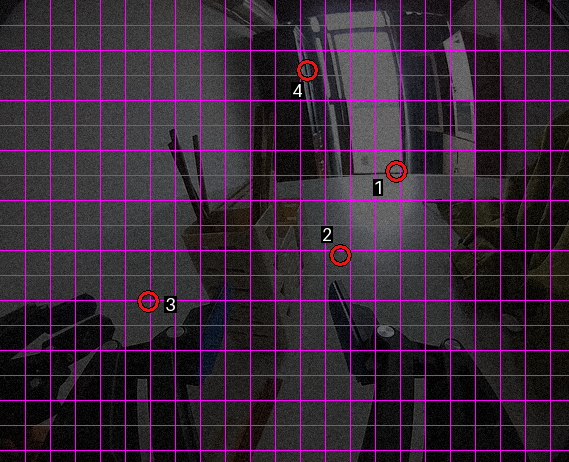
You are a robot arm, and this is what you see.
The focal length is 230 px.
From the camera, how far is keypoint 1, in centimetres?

I'd estimate 301.0 cm.

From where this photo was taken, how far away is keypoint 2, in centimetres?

Around 40.7 cm.

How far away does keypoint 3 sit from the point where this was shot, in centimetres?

It's about 37.2 cm away.

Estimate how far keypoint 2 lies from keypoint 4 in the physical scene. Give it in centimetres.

About 236.4 cm.

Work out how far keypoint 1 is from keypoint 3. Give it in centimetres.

It comes to 337.7 cm.

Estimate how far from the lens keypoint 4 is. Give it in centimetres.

I'd say 202.3 cm.

